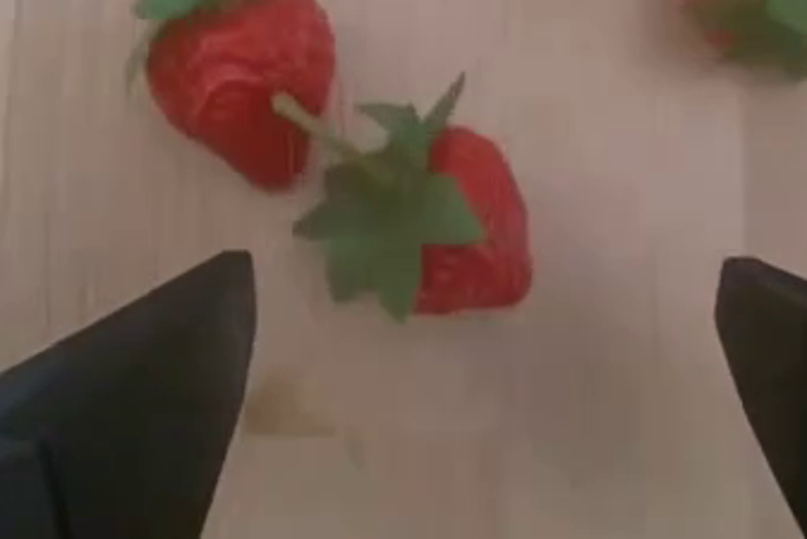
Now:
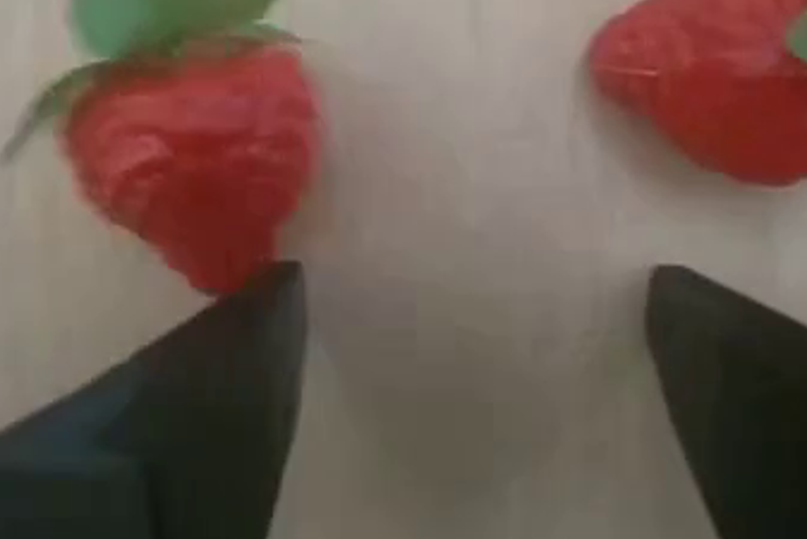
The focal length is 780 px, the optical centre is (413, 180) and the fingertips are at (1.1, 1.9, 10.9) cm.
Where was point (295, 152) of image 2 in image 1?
[321, 67]
